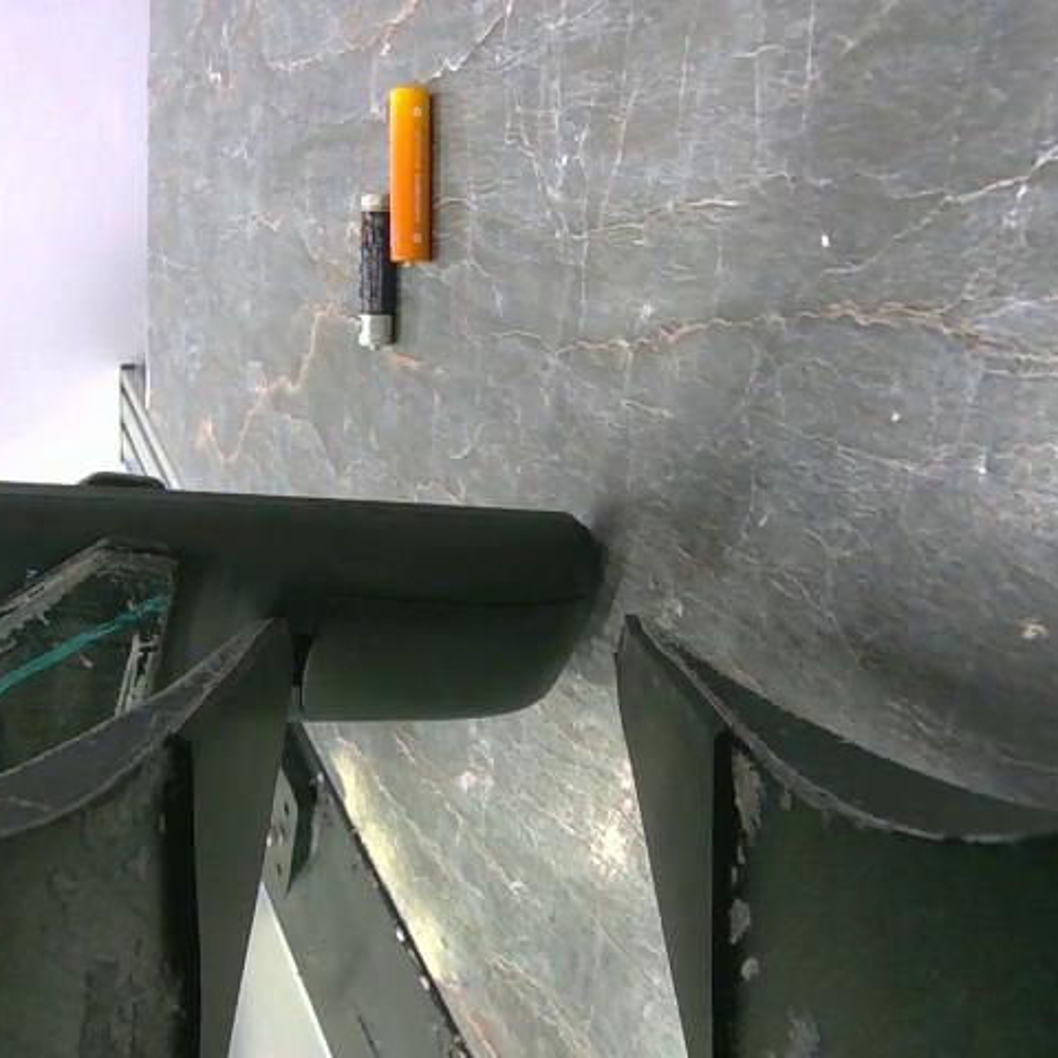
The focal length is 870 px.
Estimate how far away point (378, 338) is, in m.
0.251
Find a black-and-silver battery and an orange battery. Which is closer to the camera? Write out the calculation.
Black-and-silver battery: pixel (375, 270), depth ≈ 24.5 cm
Orange battery: pixel (411, 104), depth ≈ 21.7 cm
Depths: 21.7 < 24.5
Closer to the camera: orange battery
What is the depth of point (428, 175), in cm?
22.4
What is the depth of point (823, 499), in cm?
13.5
